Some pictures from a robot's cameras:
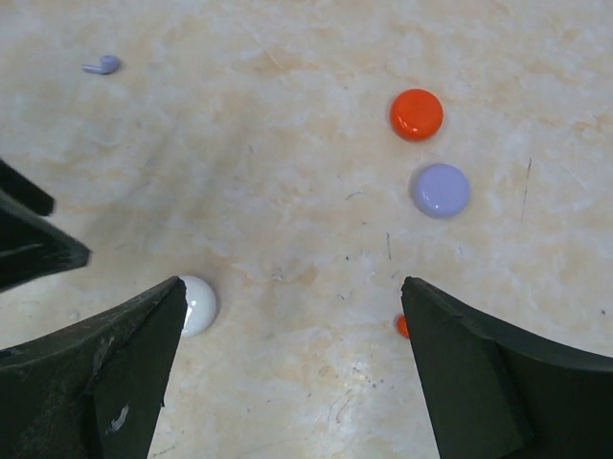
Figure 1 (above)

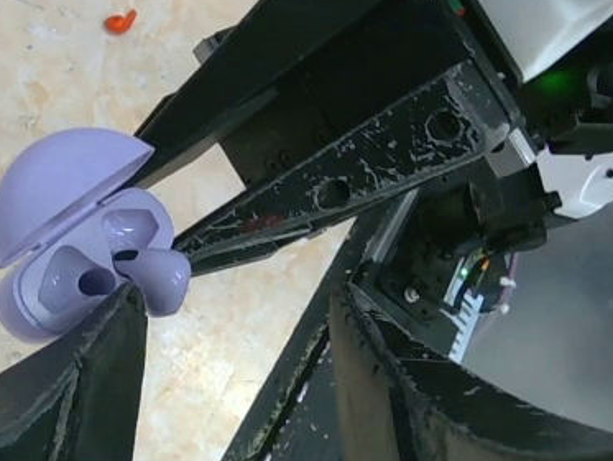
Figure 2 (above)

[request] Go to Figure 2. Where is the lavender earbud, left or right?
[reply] Left
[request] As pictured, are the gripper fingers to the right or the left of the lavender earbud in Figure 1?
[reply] Right
